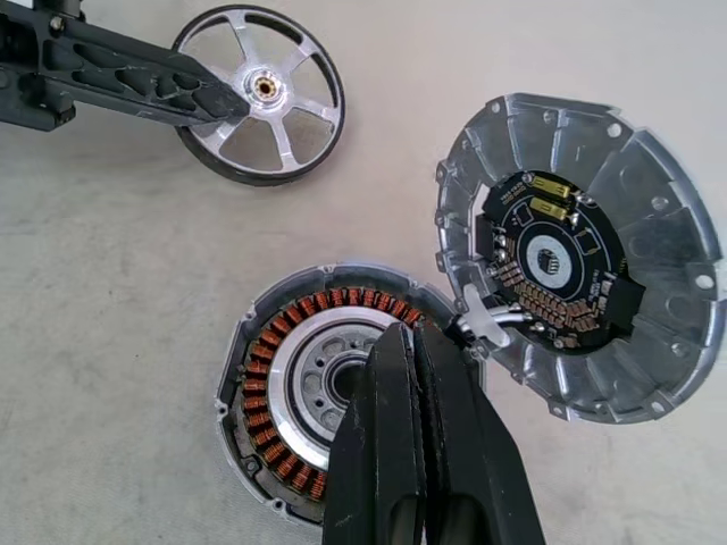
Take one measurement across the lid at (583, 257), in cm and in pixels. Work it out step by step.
Real size ≈ 7.7 cm
Edge pixels: (460, 134), (704, 378)
Size in pixels = √((704 − 460)² + (378 − 134)²) = 345 px
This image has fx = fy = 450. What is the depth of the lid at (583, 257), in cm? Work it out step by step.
Depth = focal length × real size ÷ size in pixels = 450 × 7.7 ÷ 345 = 10.0 cm
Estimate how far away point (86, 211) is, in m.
0.18
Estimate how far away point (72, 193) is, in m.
0.19
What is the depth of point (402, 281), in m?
0.15
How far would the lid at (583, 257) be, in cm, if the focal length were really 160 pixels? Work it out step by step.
Depth = focal length × real size ÷ size in pixels = 160 × 7.7 ÷ 345 = 3.6 cm
